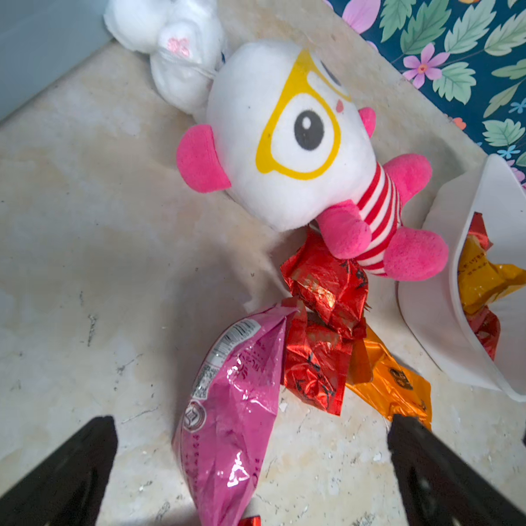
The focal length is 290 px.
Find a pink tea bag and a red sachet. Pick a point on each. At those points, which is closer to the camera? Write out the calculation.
Pink tea bag: at (221, 439), depth: about 14.8 cm
Red sachet: at (329, 282), depth: about 22.3 cm
Compare the depths: 14.8 < 22.3
Answer: pink tea bag
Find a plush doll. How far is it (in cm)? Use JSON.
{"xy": [279, 147], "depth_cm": 16.5}
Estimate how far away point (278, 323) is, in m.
0.166
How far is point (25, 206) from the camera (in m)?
0.163
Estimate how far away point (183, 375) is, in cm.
18.8
